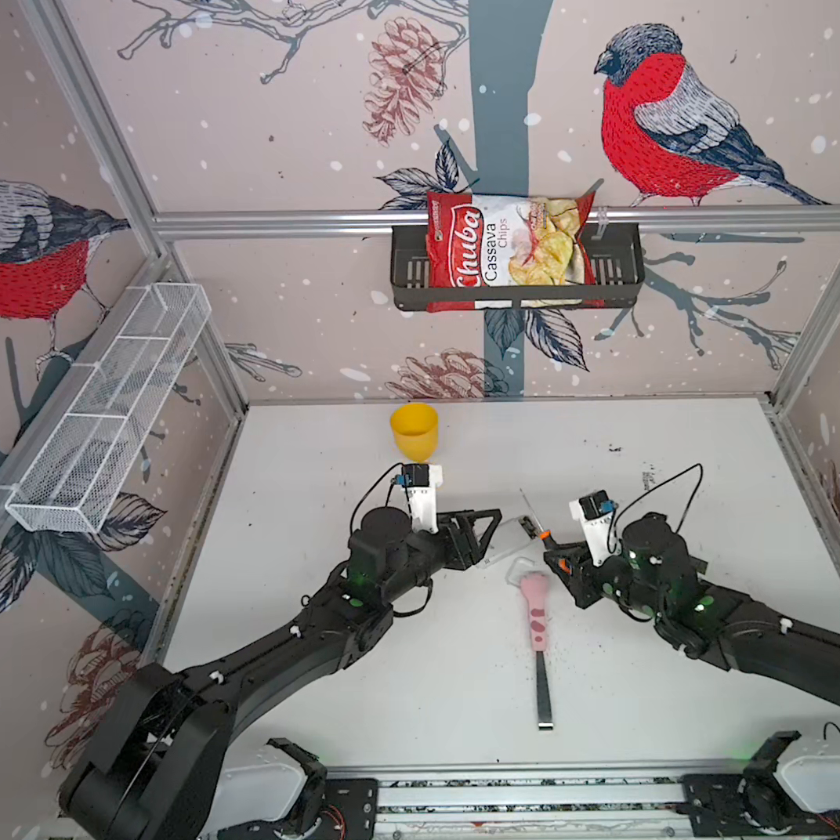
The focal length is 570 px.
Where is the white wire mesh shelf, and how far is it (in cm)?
(152, 326), 91.9 cm
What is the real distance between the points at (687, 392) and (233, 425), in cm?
102.1
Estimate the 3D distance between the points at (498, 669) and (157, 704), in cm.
51.3
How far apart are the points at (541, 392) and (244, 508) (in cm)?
65.7
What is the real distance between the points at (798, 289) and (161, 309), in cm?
114.1
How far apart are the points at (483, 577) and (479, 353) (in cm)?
48.1
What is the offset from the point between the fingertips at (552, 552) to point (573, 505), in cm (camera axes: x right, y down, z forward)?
1.8, -7.7, -8.0
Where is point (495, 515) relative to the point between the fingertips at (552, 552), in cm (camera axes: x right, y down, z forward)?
-8.5, -6.2, -6.0
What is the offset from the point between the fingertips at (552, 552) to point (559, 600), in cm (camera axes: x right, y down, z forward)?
2.4, 9.7, 10.1
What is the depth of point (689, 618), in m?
0.63
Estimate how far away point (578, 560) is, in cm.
75.7
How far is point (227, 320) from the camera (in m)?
1.12
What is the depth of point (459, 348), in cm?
118.5
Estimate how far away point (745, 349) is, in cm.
119.4
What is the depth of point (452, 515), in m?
0.75
